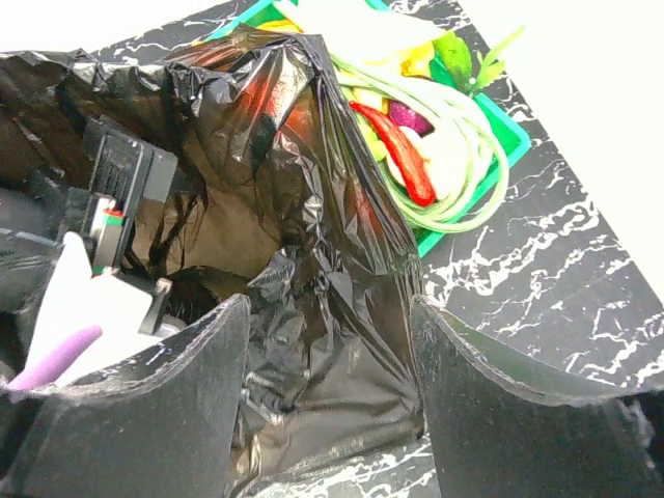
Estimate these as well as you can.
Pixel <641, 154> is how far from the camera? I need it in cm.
46.5 cm, roughly.
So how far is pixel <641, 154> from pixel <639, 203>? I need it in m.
It comes to 0.065 m.
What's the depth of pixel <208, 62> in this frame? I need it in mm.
Roughly 222 mm.
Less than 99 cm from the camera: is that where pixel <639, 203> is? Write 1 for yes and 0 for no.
1
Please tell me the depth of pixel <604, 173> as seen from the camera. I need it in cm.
52.1 cm from the camera.
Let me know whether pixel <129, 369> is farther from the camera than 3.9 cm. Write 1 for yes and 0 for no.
1
